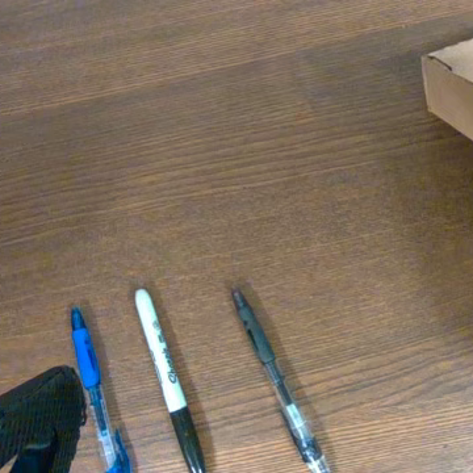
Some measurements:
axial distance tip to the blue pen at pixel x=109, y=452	0.12m.
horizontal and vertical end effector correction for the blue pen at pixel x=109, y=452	Left: 0.13m and down: 0.18m.
